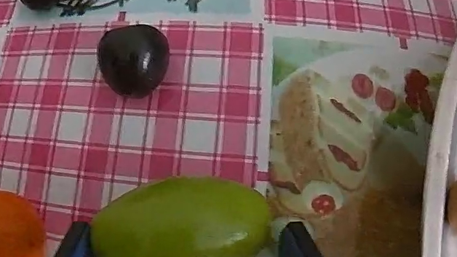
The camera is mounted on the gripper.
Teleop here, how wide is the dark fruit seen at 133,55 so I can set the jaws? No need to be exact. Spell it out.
One inch.
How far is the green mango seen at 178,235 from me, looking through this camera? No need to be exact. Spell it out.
Four inches.
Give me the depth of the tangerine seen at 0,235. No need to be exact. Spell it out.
Four inches.
